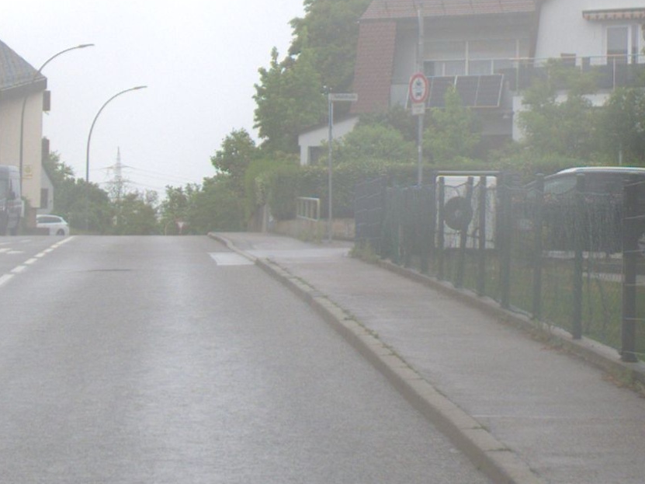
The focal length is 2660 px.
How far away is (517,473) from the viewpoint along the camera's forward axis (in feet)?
38.6

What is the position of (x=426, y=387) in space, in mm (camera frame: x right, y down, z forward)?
(622, 865, 16057)

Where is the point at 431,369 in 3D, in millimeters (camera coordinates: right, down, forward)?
(695, 809, 17083)

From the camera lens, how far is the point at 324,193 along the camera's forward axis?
69039mm

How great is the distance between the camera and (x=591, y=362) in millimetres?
17334

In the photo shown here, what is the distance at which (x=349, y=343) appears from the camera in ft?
67.1

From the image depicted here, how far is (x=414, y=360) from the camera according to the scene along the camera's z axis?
1789 cm

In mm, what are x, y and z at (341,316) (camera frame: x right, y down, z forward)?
(177, 670, 24226)

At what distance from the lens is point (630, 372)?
16.5m

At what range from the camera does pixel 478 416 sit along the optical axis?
14054 mm

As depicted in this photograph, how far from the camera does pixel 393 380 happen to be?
17231mm

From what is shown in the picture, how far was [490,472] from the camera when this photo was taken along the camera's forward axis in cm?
1214
